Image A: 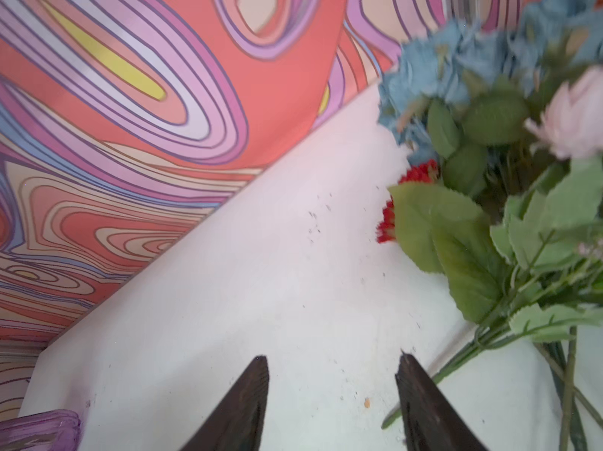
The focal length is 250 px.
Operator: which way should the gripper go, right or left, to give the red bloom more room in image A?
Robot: Left
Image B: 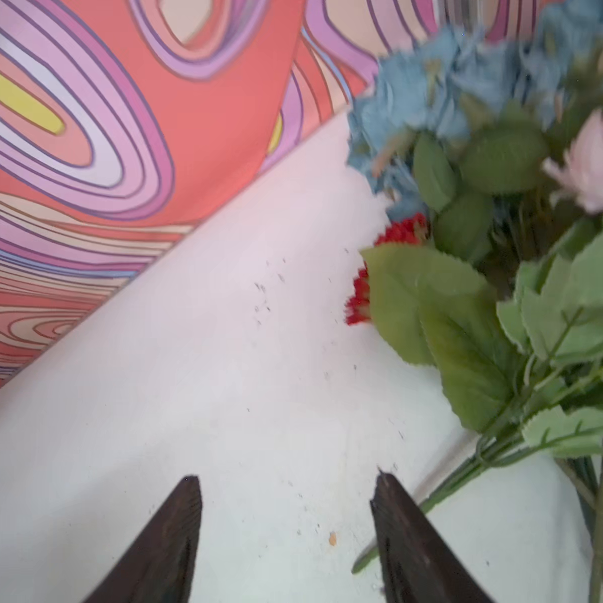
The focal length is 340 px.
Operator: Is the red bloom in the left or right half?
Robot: Right
